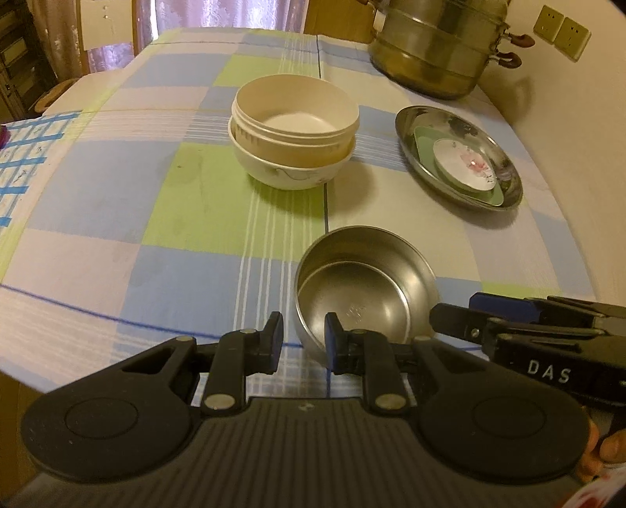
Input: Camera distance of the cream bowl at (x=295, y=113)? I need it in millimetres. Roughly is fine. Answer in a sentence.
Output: I'd estimate 305mm.
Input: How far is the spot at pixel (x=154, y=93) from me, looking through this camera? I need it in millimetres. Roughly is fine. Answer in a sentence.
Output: It's about 373mm away.
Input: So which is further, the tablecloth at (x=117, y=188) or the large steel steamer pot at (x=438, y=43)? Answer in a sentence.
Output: I'd go with the large steel steamer pot.
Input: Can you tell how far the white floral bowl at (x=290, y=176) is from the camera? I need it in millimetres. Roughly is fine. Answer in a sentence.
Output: It's 246mm away.
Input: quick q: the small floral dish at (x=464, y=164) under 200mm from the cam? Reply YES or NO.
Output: NO
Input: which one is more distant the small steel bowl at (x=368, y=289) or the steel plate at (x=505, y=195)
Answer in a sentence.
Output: The farther one is the steel plate.
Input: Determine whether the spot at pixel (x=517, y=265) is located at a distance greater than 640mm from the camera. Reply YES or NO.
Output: NO
